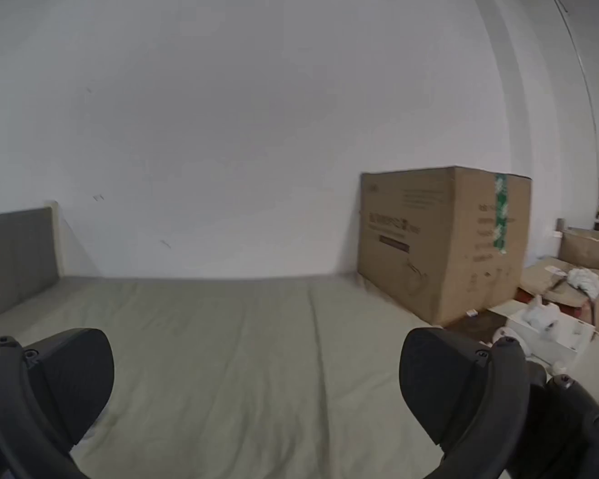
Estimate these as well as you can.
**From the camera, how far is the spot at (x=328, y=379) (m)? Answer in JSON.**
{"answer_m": 0.534}

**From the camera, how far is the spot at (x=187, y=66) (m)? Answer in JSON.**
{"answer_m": 0.914}

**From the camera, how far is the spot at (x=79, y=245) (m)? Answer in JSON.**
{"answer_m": 0.932}

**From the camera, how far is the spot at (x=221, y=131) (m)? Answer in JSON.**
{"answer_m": 1.022}

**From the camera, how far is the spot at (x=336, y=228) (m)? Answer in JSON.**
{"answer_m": 1.254}

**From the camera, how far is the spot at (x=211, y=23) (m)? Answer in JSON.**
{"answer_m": 0.889}

